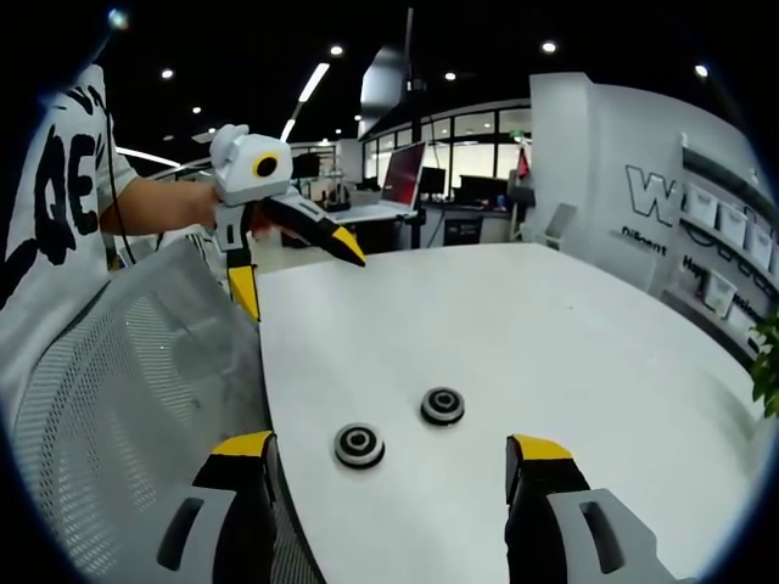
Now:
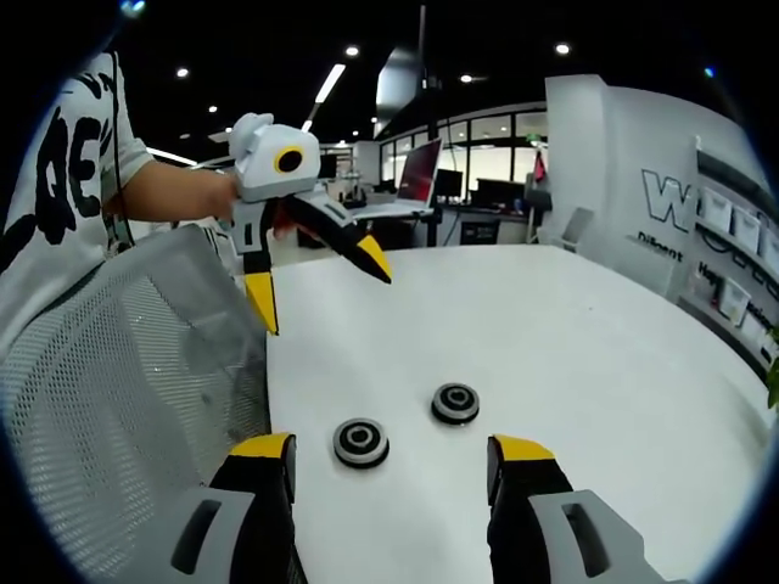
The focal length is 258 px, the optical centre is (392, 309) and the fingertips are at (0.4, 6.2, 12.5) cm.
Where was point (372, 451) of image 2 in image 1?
[369, 453]
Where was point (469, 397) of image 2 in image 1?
[454, 400]
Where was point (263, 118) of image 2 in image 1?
[240, 129]
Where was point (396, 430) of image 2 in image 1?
[389, 432]
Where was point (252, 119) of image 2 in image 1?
[231, 130]
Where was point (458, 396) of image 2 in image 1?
[444, 399]
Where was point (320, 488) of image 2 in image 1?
[323, 488]
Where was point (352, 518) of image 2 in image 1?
[355, 515]
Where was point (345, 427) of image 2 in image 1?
[344, 432]
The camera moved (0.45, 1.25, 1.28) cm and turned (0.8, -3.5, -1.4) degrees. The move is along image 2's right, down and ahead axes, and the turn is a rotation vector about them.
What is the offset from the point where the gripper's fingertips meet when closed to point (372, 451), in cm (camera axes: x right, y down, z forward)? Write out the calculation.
In image 1: (369, 453)
Lens distortion: too large to triangulate
Depth ≈ 16.8 cm
Right of the camera ≈ -1.5 cm
Down from the camera ≈ 10.4 cm
Offset = (right, down, depth) − fingertips = (-1.5, 10.4, 16.8) − (0.4, 6.2, 12.5) = (-1.9, 4.2, 4.3) cm
Would the fingertips close on that exact spot? no
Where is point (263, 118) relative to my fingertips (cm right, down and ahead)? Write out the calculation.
In image 1: (240, 129)
Lens distortion: too large to triangulate
Depth ≈ 15.8 cm
Right of the camera ≈ -11.3 cm
Down from the camera ≈ -16.7 cm
Offset = (right, down, depth) − fingertips = (-11.3, -16.7, 15.8) − (0.4, 6.2, 12.5) = (-11.7, -22.9, 3.3) cm
Would the fingertips close on that exact spot? no
